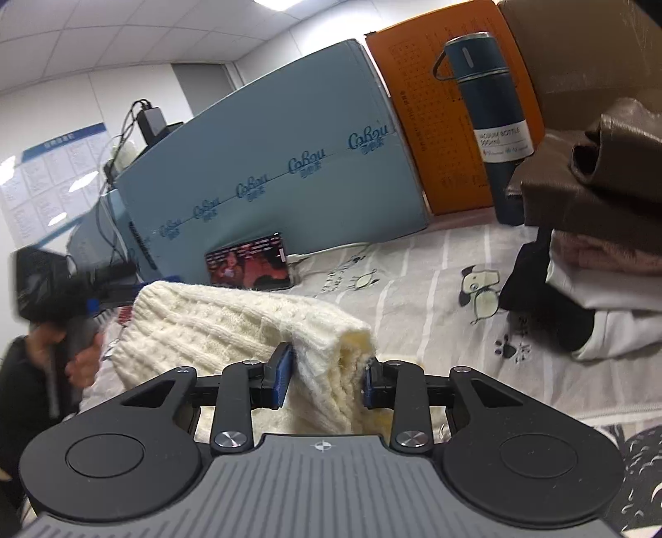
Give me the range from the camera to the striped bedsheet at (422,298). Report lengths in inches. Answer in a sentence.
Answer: From the viewpoint of this photo, the striped bedsheet at (422,298) is 9.3 inches away.
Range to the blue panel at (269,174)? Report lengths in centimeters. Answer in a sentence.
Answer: The blue panel at (269,174) sits 40.5 centimeters from the camera.
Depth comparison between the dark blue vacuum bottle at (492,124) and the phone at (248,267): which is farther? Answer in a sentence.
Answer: Comparing the phone at (248,267) and the dark blue vacuum bottle at (492,124), the more distant object is the phone.
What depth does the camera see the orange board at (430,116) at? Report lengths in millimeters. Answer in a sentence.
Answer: From the viewpoint of this photo, the orange board at (430,116) is 357 millimeters away.
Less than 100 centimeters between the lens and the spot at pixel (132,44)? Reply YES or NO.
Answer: NO.
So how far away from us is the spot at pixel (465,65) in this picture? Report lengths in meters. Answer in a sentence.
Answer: Along the camera's viewing axis, the spot at pixel (465,65) is 0.240 meters out.
